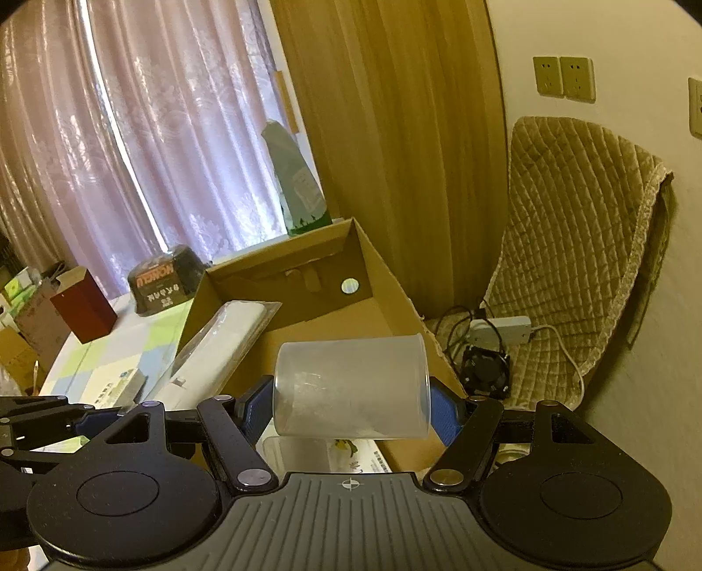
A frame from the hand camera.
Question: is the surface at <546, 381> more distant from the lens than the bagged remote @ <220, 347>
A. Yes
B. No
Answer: A

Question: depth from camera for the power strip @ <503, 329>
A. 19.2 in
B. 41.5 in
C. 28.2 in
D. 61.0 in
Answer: C

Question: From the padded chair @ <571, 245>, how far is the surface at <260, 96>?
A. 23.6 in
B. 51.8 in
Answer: B

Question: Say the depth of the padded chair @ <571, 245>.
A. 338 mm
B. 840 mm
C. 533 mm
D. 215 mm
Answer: C

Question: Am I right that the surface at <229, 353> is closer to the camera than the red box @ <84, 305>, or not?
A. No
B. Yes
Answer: B

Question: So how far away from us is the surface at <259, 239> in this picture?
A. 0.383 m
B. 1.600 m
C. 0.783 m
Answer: B

